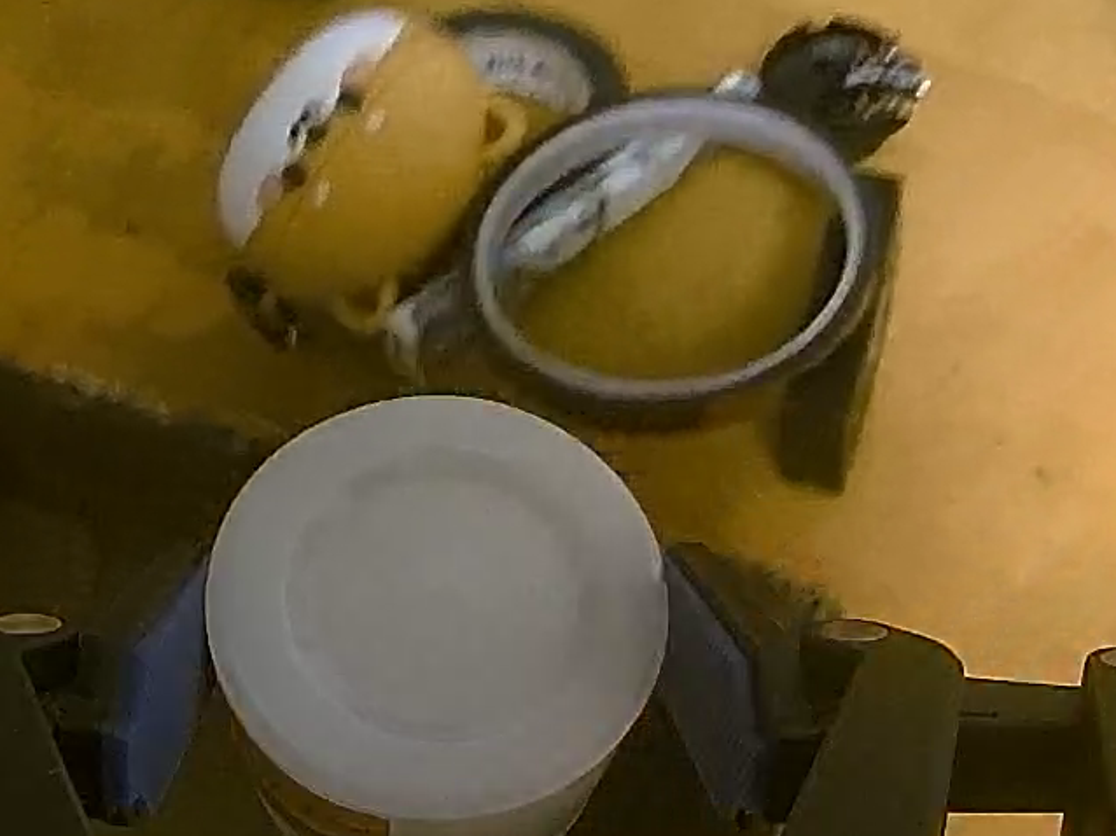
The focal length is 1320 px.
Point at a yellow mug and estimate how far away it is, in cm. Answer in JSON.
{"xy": [380, 167], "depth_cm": 28.6}
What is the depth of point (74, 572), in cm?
28.7
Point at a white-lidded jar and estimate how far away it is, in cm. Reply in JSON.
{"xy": [438, 642], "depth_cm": 13.2}
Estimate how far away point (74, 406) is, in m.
0.238
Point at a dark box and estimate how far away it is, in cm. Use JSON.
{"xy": [34, 397], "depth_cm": 24.1}
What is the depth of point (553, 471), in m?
0.143
